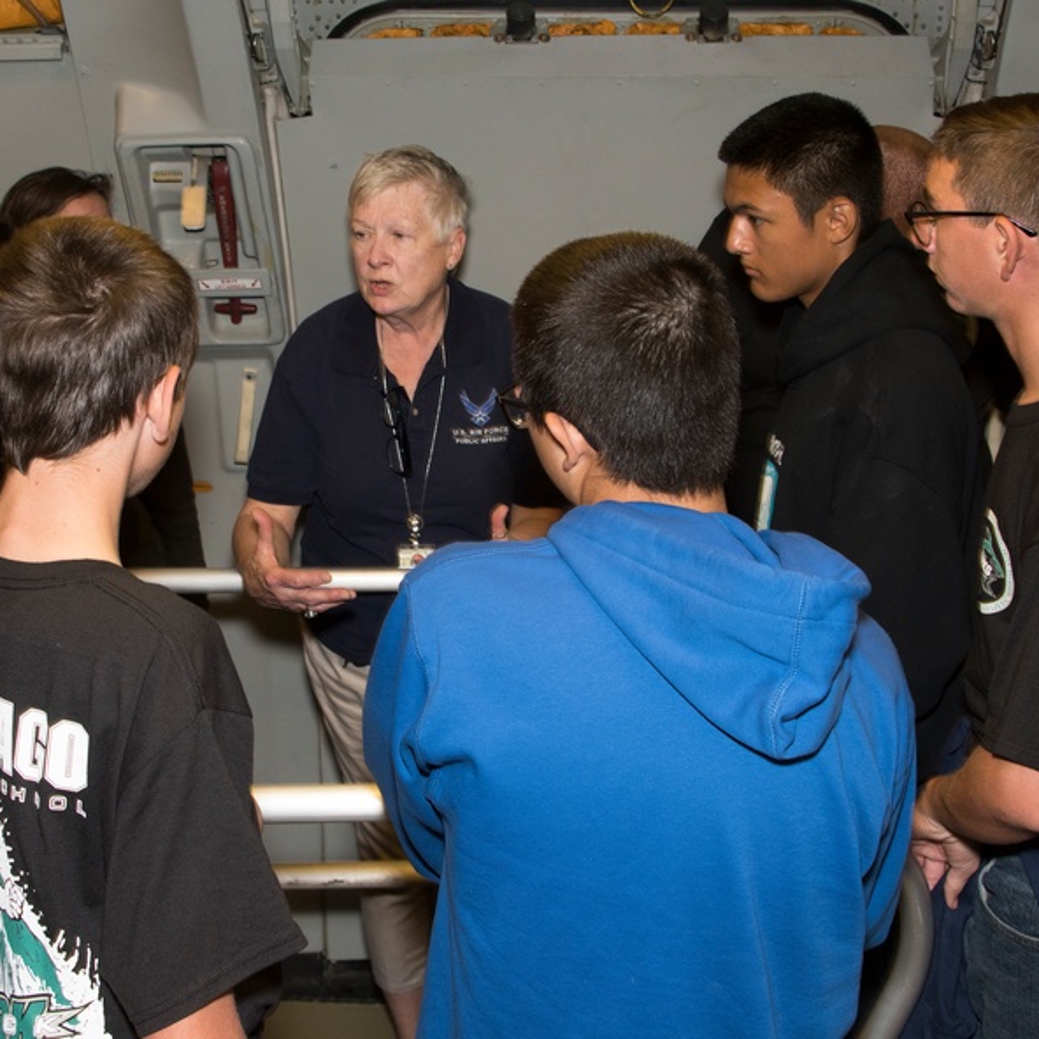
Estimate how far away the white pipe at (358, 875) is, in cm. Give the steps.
Edge pixels: (277, 877), (419, 874)
Actual size ~ 23.1 cm
Size in the image = sqrt((419 - 277)**2 + (877 - 874)**2) = 142 px
Focal length ~ 1230 px
Depth = focal length * actual size / size in the image = 1230 * 23.1 / 142 = 200.1 cm
